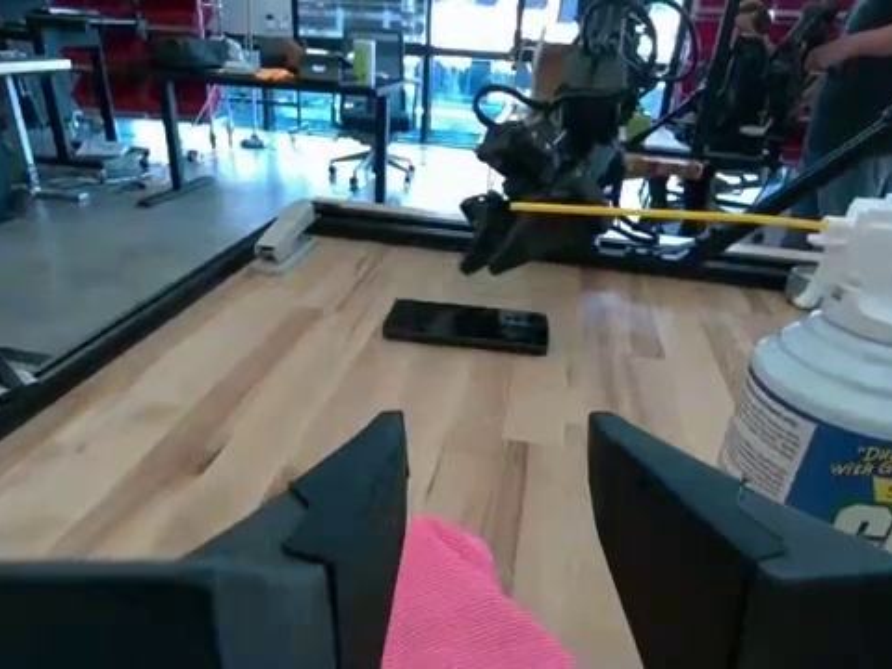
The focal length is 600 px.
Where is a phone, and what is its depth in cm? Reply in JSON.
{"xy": [445, 324], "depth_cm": 55.8}
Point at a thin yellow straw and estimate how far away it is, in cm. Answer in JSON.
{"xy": [530, 207], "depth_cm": 53.5}
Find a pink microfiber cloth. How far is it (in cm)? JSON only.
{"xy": [461, 625], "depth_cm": 24.2}
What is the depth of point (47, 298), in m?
2.595
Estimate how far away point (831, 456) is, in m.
0.181
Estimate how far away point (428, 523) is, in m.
0.294
